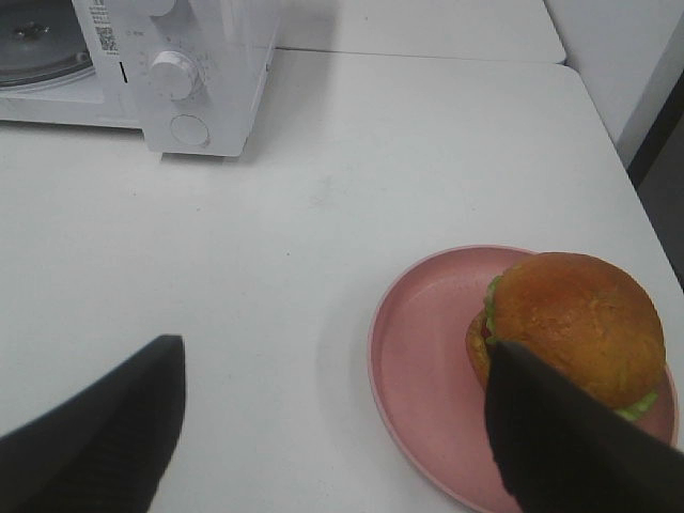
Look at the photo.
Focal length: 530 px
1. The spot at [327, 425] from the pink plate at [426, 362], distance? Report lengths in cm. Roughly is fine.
8 cm.
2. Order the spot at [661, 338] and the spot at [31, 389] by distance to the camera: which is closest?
The spot at [661, 338].
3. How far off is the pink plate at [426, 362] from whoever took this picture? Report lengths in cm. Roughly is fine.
37 cm.
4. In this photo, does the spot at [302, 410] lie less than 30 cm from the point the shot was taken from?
Nope.
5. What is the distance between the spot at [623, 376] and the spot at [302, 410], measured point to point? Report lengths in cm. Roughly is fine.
19 cm.
